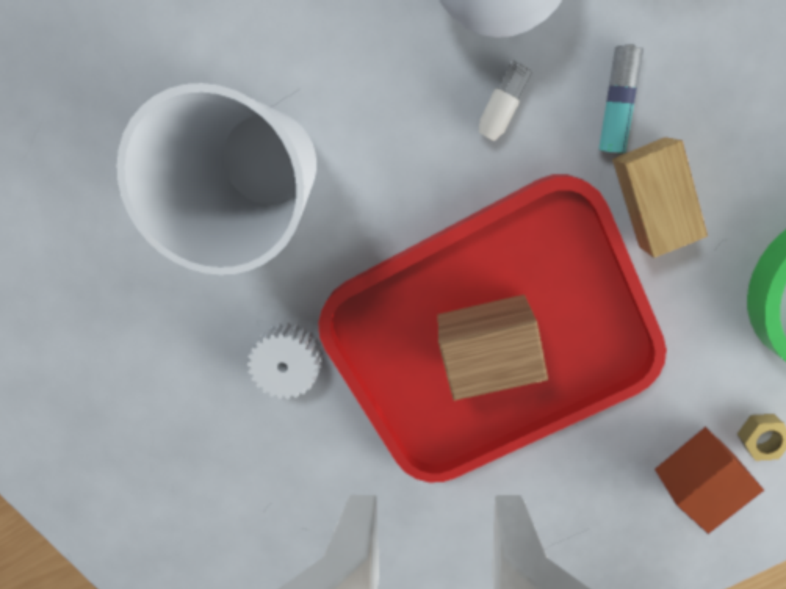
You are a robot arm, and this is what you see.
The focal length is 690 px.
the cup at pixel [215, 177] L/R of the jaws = left
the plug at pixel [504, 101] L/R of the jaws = right
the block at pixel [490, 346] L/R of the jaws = right
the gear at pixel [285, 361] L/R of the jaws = left
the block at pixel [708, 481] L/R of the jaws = right
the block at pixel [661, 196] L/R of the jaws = right
